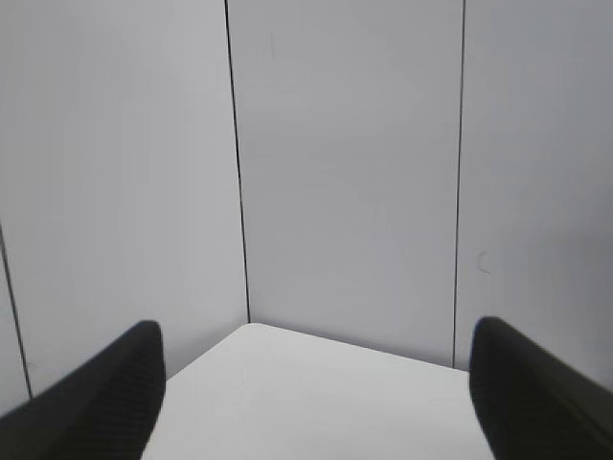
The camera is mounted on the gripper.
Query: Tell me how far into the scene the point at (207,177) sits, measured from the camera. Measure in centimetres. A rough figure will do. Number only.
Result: 79
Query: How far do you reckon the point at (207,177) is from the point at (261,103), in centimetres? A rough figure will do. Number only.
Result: 16
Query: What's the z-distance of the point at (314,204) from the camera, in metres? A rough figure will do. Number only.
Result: 0.79
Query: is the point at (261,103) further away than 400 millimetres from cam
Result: Yep
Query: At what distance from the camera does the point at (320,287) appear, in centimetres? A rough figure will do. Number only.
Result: 82
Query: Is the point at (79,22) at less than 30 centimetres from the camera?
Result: Nope
